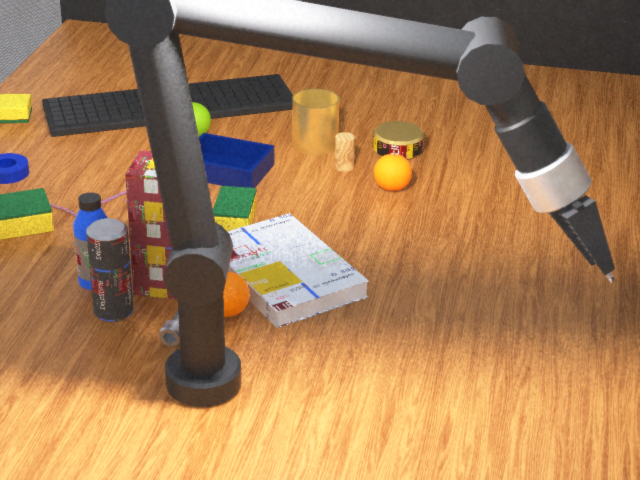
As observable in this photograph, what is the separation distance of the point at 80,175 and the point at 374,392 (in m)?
0.711

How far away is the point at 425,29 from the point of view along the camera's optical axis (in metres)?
1.365

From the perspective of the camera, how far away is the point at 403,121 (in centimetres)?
216.8

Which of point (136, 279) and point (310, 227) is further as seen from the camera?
point (310, 227)

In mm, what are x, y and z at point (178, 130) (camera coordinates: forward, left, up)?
(1391, 153, 118)

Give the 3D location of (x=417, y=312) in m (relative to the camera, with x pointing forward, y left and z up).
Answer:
(1.744, -0.132, -0.098)

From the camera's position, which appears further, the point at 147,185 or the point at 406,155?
the point at 406,155

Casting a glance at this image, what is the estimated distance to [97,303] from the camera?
1.698 meters

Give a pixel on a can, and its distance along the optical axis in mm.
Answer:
(110, 269), 1664 mm

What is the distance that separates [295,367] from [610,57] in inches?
43.54

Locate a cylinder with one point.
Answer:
(344,152)

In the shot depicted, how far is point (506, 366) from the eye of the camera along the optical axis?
1644 mm

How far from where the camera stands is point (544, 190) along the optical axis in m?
1.415

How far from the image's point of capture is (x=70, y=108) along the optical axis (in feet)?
7.313

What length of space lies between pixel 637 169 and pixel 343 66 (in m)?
0.621

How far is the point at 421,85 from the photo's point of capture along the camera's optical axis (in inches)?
93.62

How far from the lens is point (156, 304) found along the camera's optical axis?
175.0cm

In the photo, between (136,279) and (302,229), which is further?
(302,229)

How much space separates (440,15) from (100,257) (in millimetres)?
1052
